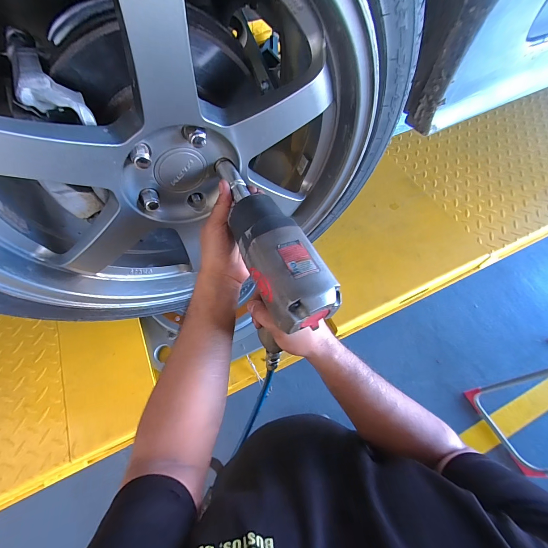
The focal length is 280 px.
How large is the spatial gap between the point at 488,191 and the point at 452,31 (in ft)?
1.91

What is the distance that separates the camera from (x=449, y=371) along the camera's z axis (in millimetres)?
1453

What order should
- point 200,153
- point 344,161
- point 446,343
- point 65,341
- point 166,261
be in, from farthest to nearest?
1. point 446,343
2. point 65,341
3. point 166,261
4. point 344,161
5. point 200,153

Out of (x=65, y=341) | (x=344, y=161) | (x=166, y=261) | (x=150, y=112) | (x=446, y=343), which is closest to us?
(x=150, y=112)

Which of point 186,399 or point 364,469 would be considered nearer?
point 364,469

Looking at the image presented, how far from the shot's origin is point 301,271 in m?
0.26

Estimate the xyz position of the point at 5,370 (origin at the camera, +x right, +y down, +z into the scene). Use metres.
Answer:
(-0.557, 0.201, 0.577)

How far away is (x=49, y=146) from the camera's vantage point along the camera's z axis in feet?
0.83

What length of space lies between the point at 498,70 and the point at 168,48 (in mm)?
486

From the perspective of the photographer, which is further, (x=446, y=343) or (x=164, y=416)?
(x=446, y=343)

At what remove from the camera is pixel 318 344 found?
0.33m

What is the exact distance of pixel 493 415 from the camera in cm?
140.6

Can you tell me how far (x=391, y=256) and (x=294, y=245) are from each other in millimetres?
501

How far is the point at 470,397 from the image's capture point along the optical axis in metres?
1.39

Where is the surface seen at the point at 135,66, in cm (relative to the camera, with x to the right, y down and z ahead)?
(-11.4, -17.1, 22.8)

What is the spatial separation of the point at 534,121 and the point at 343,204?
0.827 feet

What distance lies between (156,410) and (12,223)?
27.9 cm

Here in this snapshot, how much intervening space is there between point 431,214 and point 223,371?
0.69 meters

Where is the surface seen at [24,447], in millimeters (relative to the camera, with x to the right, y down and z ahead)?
(-458, 318, 511)

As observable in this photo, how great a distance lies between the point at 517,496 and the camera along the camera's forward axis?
0.797ft

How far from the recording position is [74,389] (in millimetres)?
559

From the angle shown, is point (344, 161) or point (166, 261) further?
point (166, 261)

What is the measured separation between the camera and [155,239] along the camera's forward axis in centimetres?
54.9
